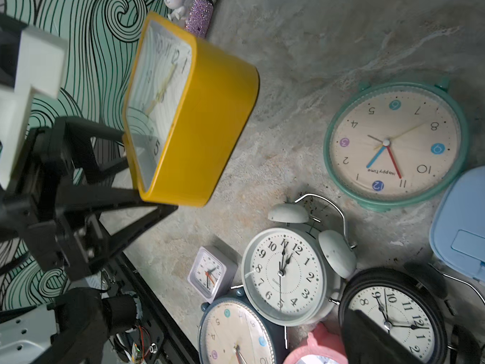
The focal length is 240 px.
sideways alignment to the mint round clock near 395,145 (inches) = right: 7.1
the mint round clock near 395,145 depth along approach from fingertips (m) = 0.178
